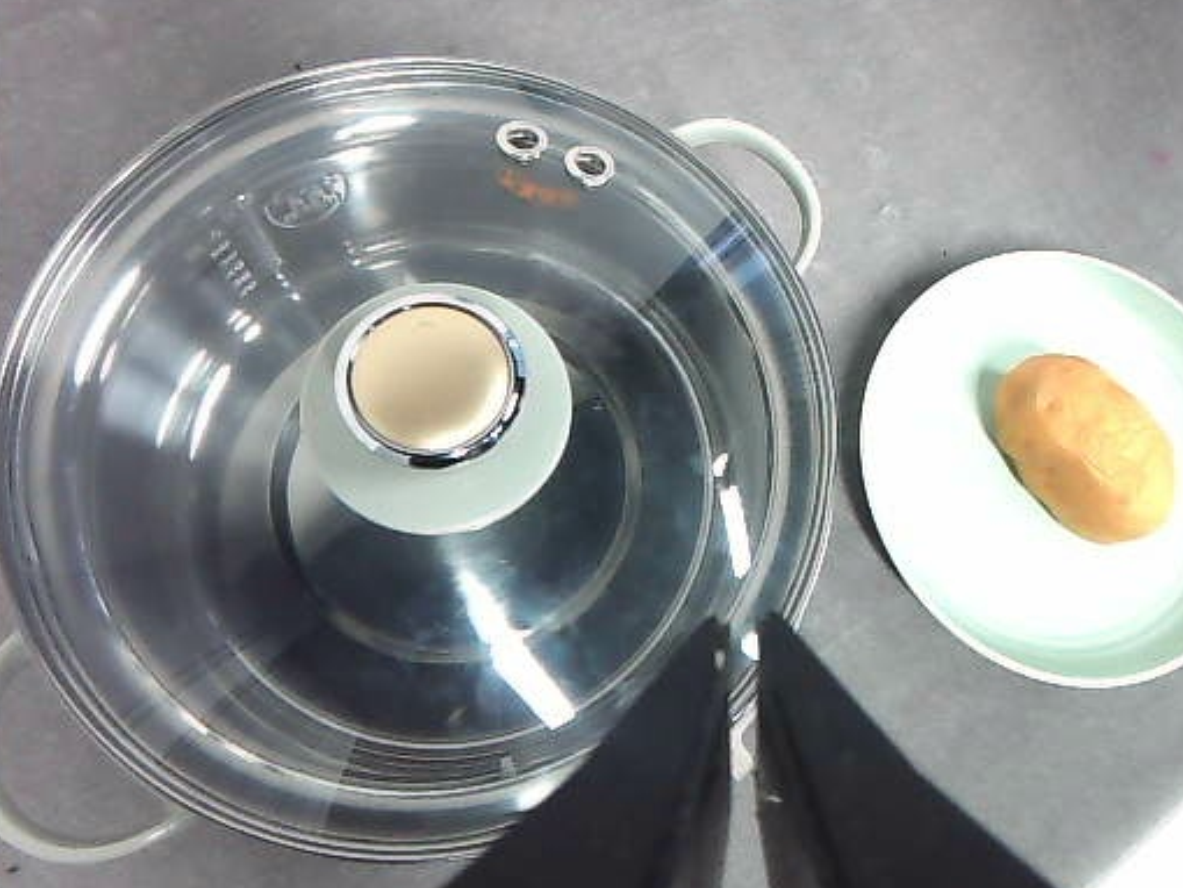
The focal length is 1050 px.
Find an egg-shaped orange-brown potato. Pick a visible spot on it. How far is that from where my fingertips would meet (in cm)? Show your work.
Where the fingertips would meet: pixel (753, 647), depth ≈ 12.3 cm
Egg-shaped orange-brown potato: pixel (1091, 452), depth ≈ 45.2 cm
Forward = object depth - fingertip depth = 45.2 - 12.3 = 32.9 cm
Right of the fingertips ≈ 14.7 cm
Down from the fingertips ≈ -0.5 cm
Distance = √(forward² + right² + down²) = √(32.9² + 14.7² + (-0.5)²) = 36.0 cm
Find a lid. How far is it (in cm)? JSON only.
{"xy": [414, 391], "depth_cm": 26.5}
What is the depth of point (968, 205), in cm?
54.3
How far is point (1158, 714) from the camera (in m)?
0.489
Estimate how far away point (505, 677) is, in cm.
38.9
